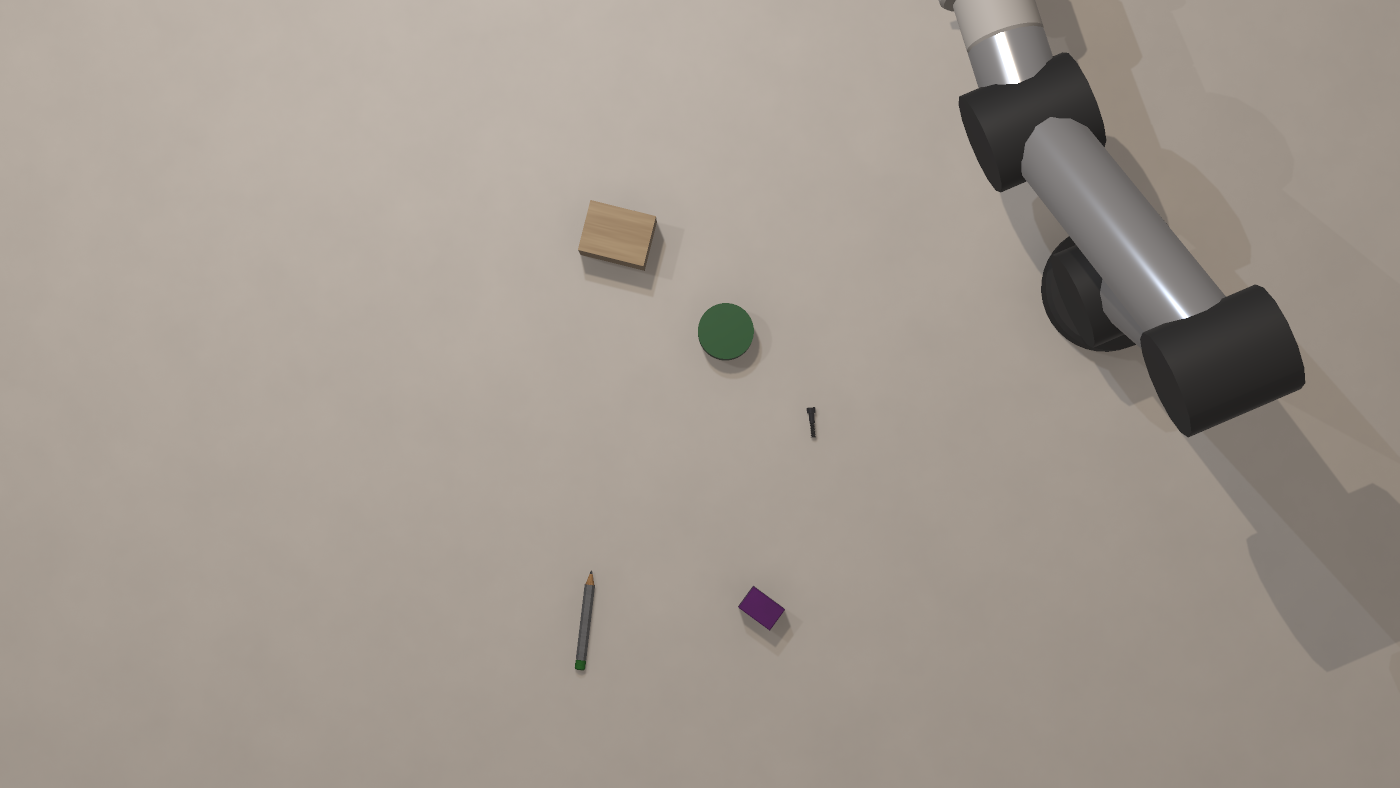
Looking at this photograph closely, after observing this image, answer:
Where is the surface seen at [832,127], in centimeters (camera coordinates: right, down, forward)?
(11.7, -23.5, 199.7)

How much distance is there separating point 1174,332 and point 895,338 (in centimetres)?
37.2

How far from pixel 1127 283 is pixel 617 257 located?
45.8cm

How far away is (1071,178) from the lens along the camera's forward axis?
5.783ft

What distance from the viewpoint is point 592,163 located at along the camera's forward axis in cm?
199.5

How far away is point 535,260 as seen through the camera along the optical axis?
1992 mm

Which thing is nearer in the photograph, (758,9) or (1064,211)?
(1064,211)

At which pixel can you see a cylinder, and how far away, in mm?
(725, 331), 1963 mm

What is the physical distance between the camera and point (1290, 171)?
1995 mm

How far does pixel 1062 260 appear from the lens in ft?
6.160

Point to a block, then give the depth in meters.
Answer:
(761,608), 1.953 meters

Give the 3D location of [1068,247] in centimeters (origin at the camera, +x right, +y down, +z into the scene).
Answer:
(31.8, -12.6, 195.7)

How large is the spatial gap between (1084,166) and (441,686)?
71.3 centimetres

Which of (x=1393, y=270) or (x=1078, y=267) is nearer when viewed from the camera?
(x=1078, y=267)

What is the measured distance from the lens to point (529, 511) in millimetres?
1984

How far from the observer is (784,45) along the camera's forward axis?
1.999 metres

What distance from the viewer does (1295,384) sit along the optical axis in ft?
5.460

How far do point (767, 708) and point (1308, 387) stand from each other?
551 millimetres
